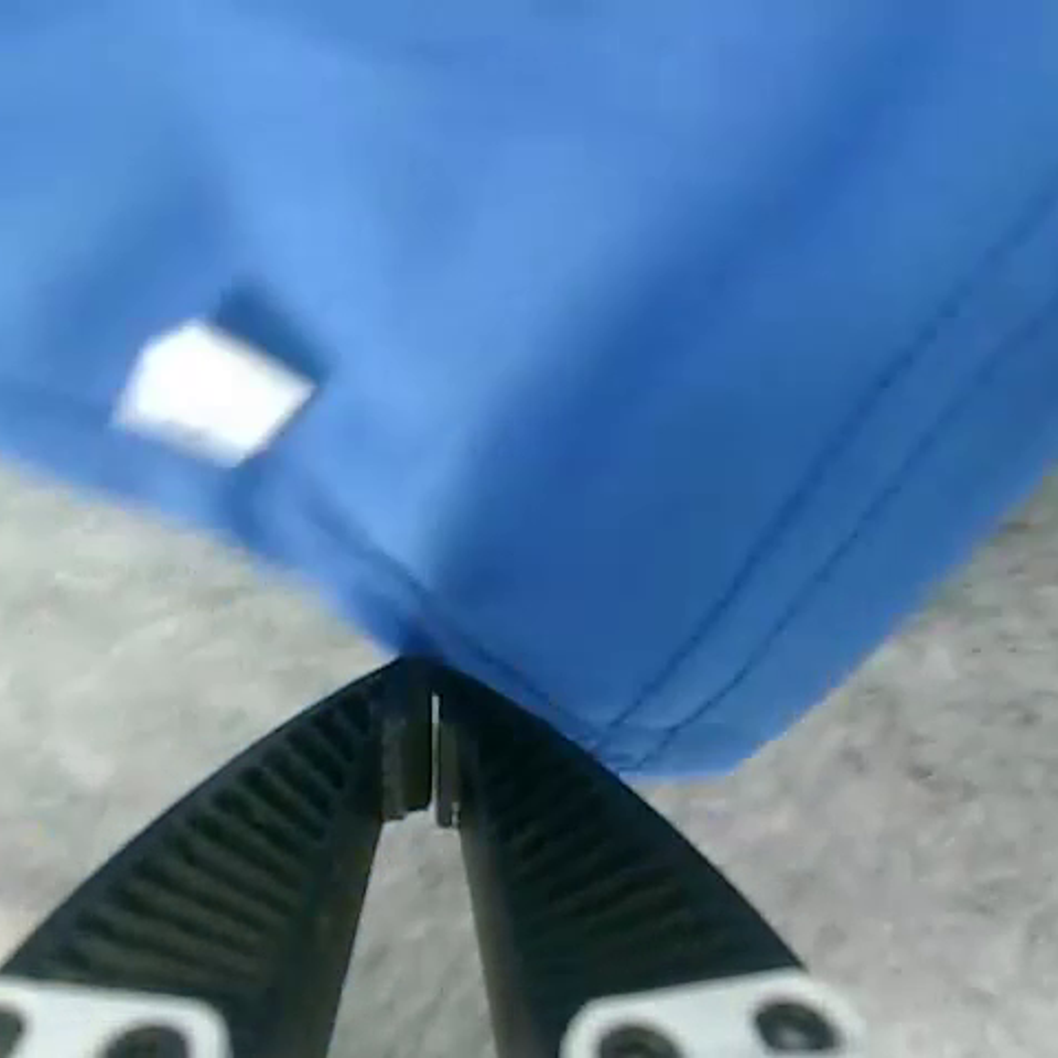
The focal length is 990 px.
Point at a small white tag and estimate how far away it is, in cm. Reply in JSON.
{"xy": [210, 395], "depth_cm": 11.8}
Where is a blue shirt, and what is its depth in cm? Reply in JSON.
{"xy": [611, 309], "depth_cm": 10.4}
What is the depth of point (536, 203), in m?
0.102
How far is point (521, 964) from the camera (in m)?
0.082
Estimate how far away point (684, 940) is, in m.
0.085
